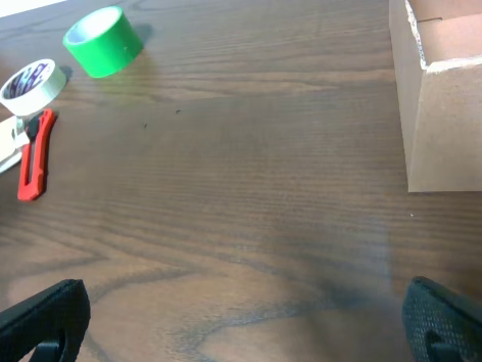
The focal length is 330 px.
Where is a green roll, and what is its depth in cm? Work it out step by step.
Location: (101, 41)
Endpoints: (77, 59), (130, 24)
Size in pixels = sqrt((130 - 77)^2 + (59 - 24)^2) = 64 px
Real size ≈ 8.1 cm
Depth = focal length * real size / size in pixels = 330 * 8.1 / 64 = 41.8 cm
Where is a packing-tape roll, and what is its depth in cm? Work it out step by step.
Location: (32, 88)
Endpoints: (7, 106), (58, 68)
Size in pixels = sqrt((58 - 7)^2 + (106 - 68)^2) = 64 px
Real size ≈ 8.1 cm
Depth = focal length * real size / size in pixels = 330 * 8.1 / 64 = 41.8 cm
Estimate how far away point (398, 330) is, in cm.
17.4
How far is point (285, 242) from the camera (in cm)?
22.3
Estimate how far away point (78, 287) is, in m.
0.091
